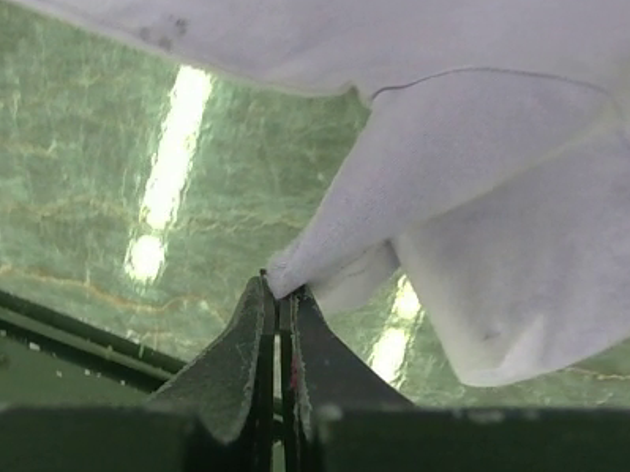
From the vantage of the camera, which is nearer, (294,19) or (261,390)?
(261,390)

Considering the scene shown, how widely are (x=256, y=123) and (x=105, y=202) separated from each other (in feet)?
0.26

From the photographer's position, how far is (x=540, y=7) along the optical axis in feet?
0.76

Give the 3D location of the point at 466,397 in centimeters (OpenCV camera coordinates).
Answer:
(6.8, 7.2, 28.3)

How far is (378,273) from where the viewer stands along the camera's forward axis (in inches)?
10.24

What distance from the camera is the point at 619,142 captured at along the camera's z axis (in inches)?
9.55

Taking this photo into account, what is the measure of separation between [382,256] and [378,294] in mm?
25

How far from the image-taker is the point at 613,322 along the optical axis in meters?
0.26

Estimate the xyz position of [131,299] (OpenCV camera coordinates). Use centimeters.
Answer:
(-8.6, 2.9, 28.8)

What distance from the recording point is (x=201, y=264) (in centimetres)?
27.9

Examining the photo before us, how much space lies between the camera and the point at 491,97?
0.23 meters

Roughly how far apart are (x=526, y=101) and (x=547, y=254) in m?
0.06

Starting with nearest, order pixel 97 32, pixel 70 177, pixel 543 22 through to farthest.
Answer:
pixel 543 22 → pixel 97 32 → pixel 70 177

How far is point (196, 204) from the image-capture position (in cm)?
27.1

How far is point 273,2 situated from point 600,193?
151 millimetres

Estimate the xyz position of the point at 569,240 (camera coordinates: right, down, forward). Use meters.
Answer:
(0.102, 0.002, 0.253)

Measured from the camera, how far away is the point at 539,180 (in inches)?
9.71

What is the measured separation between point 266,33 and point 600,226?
155 millimetres

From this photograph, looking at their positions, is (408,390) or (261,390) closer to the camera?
(261,390)

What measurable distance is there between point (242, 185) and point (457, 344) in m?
0.11

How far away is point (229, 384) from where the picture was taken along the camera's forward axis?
0.09 meters

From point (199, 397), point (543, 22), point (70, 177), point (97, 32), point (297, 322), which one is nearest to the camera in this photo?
point (199, 397)

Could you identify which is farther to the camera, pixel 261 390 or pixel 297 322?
pixel 297 322
